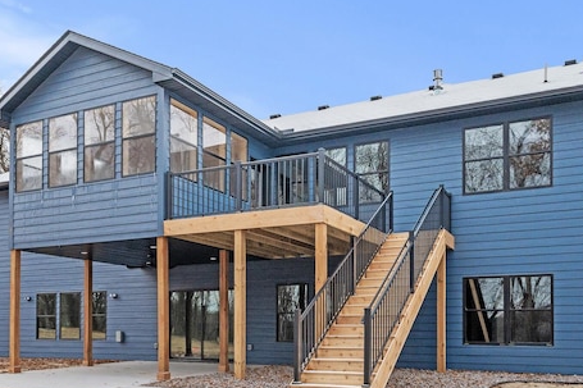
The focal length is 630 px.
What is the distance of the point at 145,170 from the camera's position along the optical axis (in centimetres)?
1169

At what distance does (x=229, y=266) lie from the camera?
15122 mm

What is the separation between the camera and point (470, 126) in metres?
13.2

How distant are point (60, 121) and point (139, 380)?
550cm

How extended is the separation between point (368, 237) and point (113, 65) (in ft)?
19.4

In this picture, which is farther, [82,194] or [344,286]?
[82,194]

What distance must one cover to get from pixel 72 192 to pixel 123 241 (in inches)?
56.8

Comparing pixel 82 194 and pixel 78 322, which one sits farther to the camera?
pixel 78 322

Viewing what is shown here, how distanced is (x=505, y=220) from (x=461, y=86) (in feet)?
15.6

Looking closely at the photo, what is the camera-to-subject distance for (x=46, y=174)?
12824mm

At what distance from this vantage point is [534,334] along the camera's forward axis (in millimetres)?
12154

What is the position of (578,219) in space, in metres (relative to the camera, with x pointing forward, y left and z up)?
(12.06, -5.43, -0.49)

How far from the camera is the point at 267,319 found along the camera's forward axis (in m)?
14.9

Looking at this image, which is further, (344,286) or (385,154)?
(385,154)

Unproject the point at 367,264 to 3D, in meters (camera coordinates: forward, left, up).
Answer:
(11.30, -1.36, -1.27)

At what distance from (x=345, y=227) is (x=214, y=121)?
155 inches

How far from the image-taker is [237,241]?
10896mm

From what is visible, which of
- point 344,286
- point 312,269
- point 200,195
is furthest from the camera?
point 312,269

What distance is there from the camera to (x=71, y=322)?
1729cm

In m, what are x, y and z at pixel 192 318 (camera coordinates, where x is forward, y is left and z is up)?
(16.11, 2.56, -3.22)

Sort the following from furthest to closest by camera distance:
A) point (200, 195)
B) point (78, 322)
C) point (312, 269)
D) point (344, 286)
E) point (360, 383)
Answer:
point (78, 322) > point (312, 269) > point (200, 195) > point (344, 286) > point (360, 383)

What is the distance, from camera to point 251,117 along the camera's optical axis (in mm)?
13840

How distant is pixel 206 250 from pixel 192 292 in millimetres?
2701
